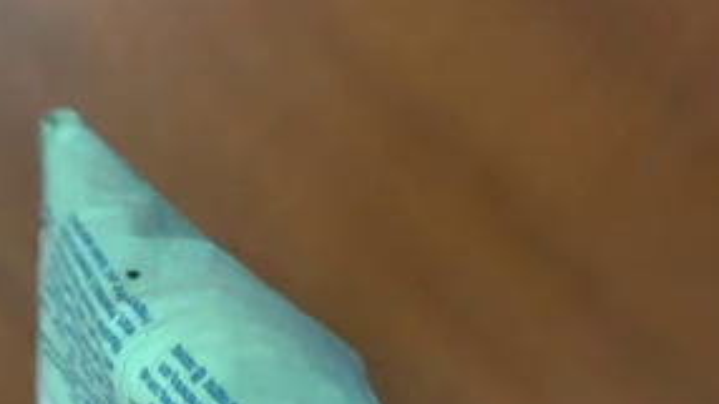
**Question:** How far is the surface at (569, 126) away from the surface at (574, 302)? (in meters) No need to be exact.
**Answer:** From the surface at (569, 126) to the surface at (574, 302) it is 0.05 meters.

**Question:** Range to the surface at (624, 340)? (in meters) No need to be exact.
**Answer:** In camera coordinates, the surface at (624, 340) has a depth of 0.26 meters.

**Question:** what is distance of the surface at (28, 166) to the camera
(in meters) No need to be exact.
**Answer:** In this image, the depth of the surface at (28, 166) is roughly 0.24 meters.

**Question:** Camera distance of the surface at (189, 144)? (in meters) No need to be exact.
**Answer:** The scene depth at the surface at (189, 144) is 0.25 meters.

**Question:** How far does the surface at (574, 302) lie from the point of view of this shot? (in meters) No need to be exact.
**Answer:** Seen from the camera, the surface at (574, 302) lies at a depth of 0.26 meters.

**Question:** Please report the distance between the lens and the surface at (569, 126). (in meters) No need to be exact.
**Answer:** The surface at (569, 126) lies at roughly 0.26 meters from the camera.

